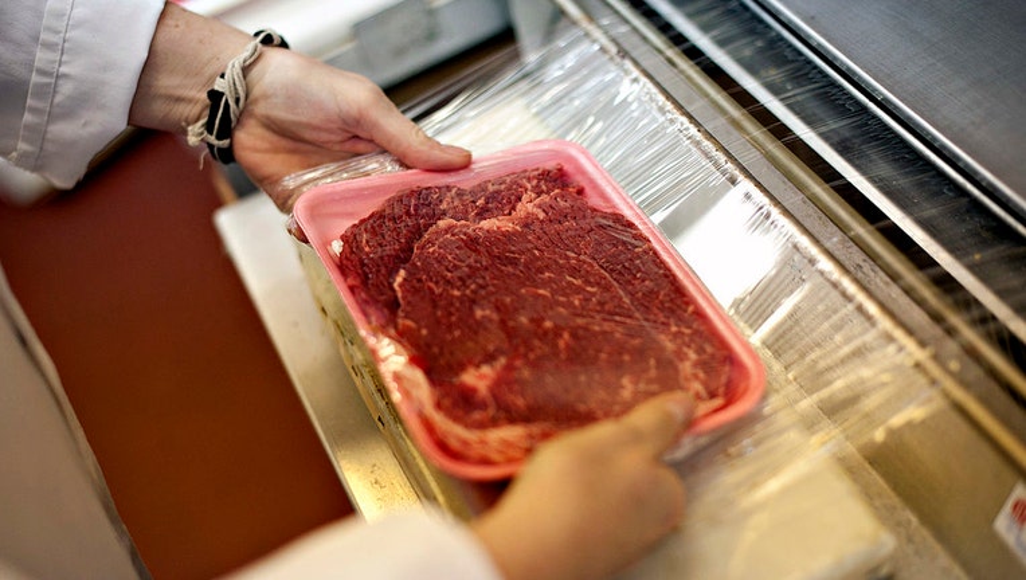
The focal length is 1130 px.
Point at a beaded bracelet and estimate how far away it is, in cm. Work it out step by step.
Location: (228, 100)
Edges: (207, 148), (263, 30)
Span in the image = √((263 − 207)² + (148 − 30)²) = 131 px
True span ≈ 7.5 cm
Depth = focal length × true span ÷ span in the image = 1130 × 7.5 ÷ 131 = 64.7 cm
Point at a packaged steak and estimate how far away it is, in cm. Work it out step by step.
Location: (521, 302)
Edges: (300, 222), (759, 379)
Span in the image = √((759 − 300)² + (379 − 222)²) = 485 px
True span ≈ 22.4 cm
Depth = focal length × true span ÷ span in the image = 1130 × 22.4 ÷ 485 = 52.2 cm
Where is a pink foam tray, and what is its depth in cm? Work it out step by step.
Location: (600, 192)
Edges: (294, 212), (758, 357)
Span in the image = √((758 − 294)² + (357 − 212)²) = 486 px
True span ≈ 24.6 cm
Depth = focal length × true span ÷ span in the image = 1130 × 24.6 ÷ 486 = 57.2 cm
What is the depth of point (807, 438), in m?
0.507
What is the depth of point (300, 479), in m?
0.812
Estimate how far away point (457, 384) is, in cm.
50.0
